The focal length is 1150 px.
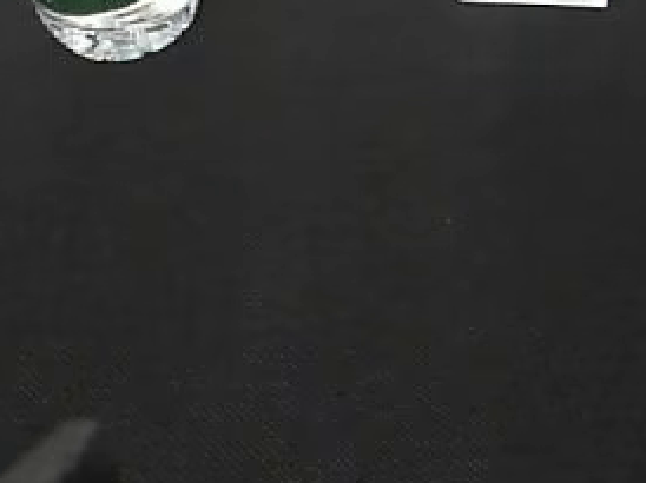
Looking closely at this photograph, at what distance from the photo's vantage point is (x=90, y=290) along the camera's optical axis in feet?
1.007

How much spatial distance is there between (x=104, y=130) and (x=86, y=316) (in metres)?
0.067

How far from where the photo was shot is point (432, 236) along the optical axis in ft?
0.978

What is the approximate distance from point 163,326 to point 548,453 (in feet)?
0.336

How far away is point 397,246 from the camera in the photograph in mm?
299

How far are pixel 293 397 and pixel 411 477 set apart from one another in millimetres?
36

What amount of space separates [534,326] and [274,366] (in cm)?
6.4

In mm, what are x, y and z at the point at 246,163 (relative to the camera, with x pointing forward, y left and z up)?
(327, 21, 22)

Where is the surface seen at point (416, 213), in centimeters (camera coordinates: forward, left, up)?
(30.4, -2.5, 0.7)

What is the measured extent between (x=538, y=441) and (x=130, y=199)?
0.444 ft

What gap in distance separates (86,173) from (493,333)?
0.130 meters

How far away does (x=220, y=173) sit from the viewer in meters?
0.326

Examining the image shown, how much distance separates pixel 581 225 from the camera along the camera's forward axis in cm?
29.2

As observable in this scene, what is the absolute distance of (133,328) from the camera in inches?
11.68

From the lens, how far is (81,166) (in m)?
0.338

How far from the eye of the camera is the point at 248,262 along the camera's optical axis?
0.304 metres

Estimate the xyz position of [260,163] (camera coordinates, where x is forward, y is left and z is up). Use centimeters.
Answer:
(32.6, 1.7, 2.2)

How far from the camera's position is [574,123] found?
0.315m
